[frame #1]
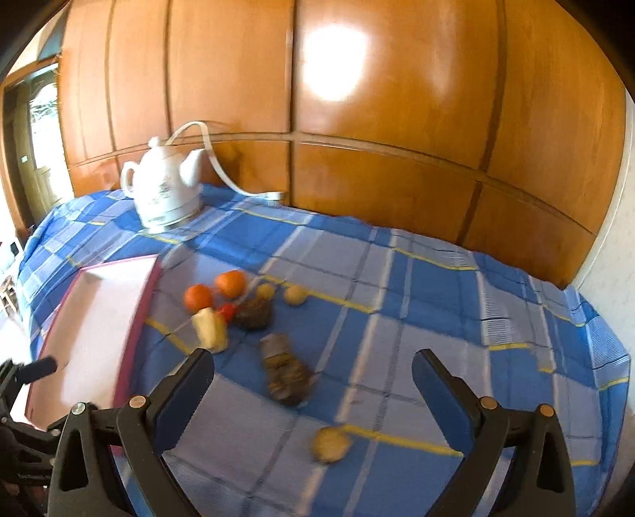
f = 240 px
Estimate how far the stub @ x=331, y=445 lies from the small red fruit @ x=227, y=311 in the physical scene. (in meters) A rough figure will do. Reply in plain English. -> The Euclidean distance from the small red fruit @ x=227, y=311 to the stub @ x=331, y=445 measures 0.19 m.
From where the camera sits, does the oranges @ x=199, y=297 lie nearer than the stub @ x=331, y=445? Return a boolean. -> False
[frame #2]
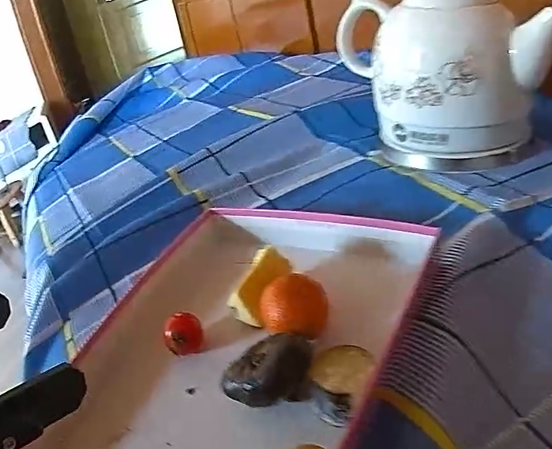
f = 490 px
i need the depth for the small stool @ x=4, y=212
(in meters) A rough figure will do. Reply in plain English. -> From where the picture was taken, the small stool @ x=4, y=212 is about 1.87 m away.
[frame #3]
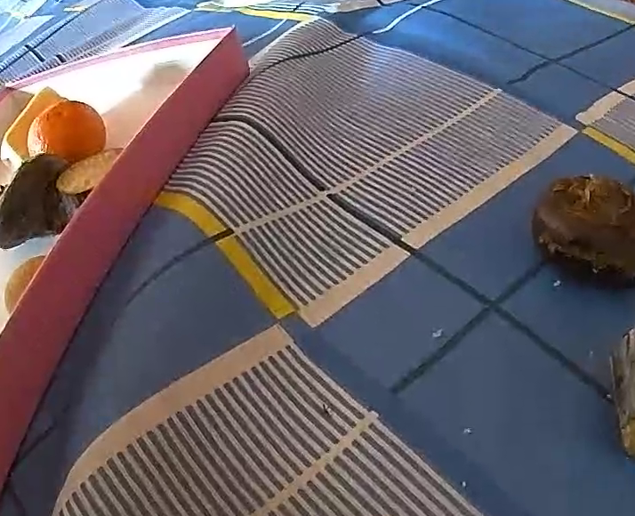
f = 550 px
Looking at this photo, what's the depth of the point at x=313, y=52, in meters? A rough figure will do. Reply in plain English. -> As far as I can tell, the point at x=313, y=52 is 0.29 m from the camera.
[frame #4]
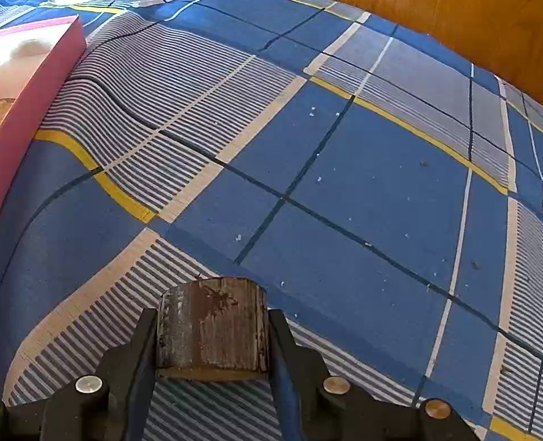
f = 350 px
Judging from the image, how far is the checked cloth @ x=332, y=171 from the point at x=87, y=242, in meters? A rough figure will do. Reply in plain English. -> distance from the checked cloth @ x=332, y=171 to the point at x=87, y=242 is roughly 0.13 m
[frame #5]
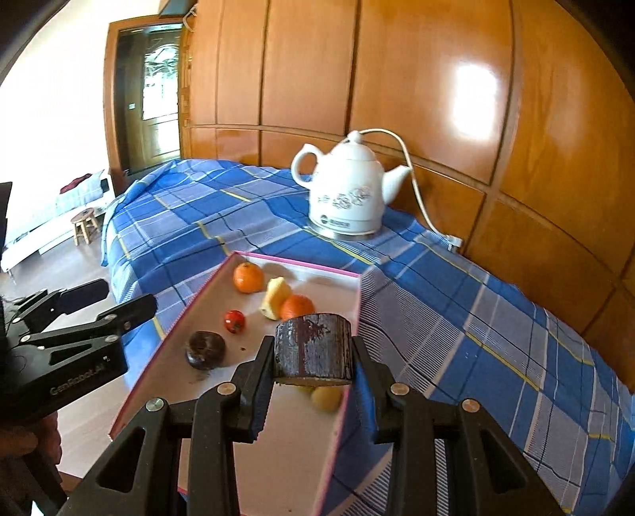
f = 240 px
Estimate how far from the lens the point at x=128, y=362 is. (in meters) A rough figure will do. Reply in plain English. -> From the lens, the point at x=128, y=362 is about 0.23 m away.
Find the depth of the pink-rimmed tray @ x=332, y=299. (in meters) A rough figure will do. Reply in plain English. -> The estimated depth of the pink-rimmed tray @ x=332, y=299 from the camera is 0.32 m.
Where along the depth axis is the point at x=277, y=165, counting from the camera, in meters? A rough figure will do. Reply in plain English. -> The depth of the point at x=277, y=165 is 0.79 m.
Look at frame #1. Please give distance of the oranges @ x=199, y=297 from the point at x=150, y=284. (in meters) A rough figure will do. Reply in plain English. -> Going straight from the oranges @ x=199, y=297 to the point at x=150, y=284 covers 0.10 m.
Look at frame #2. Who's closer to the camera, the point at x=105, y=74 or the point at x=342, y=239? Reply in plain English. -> The point at x=105, y=74 and the point at x=342, y=239 differ in depth, and the closer of them is the point at x=342, y=239.
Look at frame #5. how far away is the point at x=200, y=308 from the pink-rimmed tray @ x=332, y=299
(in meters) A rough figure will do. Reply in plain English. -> The 3D distance between the pink-rimmed tray @ x=332, y=299 and the point at x=200, y=308 comes to 0.17 m.
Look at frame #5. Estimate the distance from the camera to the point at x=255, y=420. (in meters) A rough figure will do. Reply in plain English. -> The depth of the point at x=255, y=420 is 0.07 m.
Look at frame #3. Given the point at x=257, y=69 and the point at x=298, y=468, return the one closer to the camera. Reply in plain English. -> In the depth comparison of the point at x=257, y=69 and the point at x=298, y=468, the closer one is the point at x=298, y=468.
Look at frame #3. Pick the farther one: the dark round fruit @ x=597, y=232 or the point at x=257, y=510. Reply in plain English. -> Out of the dark round fruit @ x=597, y=232 and the point at x=257, y=510, the one further from the camera is the dark round fruit @ x=597, y=232.
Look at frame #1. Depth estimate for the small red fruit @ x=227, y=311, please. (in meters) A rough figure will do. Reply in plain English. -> From the lens, the small red fruit @ x=227, y=311 is about 0.28 m away.
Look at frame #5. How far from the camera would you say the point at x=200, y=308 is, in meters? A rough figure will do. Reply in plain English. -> The camera depth at the point at x=200, y=308 is 0.28 m.
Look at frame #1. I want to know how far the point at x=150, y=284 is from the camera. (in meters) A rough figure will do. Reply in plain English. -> The camera sees the point at x=150, y=284 at a depth of 0.29 m.
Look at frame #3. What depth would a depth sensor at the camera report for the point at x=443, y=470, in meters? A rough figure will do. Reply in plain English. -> The point at x=443, y=470 lies at roughly 0.13 m from the camera.
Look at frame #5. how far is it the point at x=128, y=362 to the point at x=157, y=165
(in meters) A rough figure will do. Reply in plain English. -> The distance separating the point at x=128, y=362 and the point at x=157, y=165 is roughly 4.46 m.
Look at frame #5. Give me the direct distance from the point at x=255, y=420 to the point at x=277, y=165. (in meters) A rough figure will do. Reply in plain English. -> The estimated distance from the point at x=277, y=165 to the point at x=255, y=420 is 0.86 m.
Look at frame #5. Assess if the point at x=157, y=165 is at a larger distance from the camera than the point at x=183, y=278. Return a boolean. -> True
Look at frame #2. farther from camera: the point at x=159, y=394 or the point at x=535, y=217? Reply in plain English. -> When the point at x=159, y=394 and the point at x=535, y=217 are compared by camera distance, the farther is the point at x=535, y=217.
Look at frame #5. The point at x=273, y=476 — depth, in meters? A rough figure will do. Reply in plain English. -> From the lens, the point at x=273, y=476 is about 0.15 m away.
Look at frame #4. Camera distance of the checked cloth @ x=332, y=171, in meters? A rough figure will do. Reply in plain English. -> The estimated depth of the checked cloth @ x=332, y=171 from the camera is 0.18 m.
